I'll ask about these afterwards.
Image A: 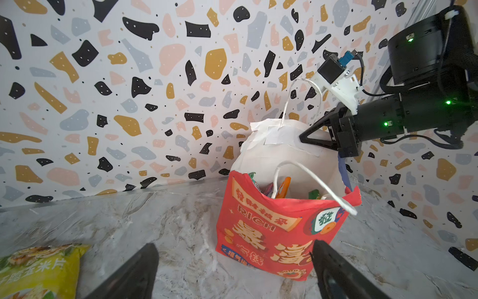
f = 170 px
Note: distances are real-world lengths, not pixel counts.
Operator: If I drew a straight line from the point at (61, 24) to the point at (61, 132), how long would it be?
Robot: 187 millimetres.
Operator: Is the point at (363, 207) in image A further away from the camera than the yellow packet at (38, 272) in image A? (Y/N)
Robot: Y.
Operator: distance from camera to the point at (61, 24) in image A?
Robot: 272 millimetres.
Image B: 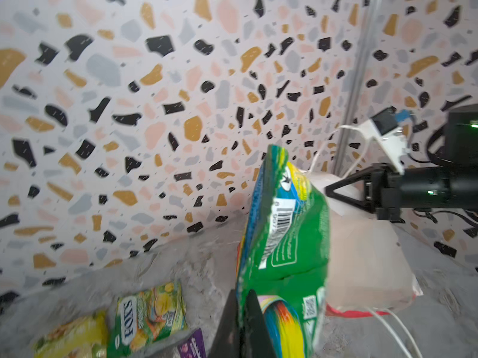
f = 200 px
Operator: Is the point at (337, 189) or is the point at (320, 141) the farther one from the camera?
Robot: The point at (320, 141).
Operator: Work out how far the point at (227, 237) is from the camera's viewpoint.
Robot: 678 millimetres.
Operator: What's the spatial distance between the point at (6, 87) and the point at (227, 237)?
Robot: 585 millimetres.
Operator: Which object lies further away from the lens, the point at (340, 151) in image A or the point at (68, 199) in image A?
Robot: The point at (68, 199) in image A.
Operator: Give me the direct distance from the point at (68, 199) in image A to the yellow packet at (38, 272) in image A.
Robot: 207 millimetres.
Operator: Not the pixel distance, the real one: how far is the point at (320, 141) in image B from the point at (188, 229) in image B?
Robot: 638 millimetres.
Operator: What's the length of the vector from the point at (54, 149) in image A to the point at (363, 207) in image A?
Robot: 840 millimetres.
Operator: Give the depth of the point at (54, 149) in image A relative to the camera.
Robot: 356 millimetres.
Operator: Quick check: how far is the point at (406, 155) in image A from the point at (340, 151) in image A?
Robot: 509 millimetres.
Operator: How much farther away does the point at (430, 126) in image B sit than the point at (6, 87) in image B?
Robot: 214 millimetres.
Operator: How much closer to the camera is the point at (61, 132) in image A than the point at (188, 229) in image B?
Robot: 344 millimetres.
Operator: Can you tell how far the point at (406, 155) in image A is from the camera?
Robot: 568 millimetres.
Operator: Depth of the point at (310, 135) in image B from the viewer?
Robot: 811 millimetres.
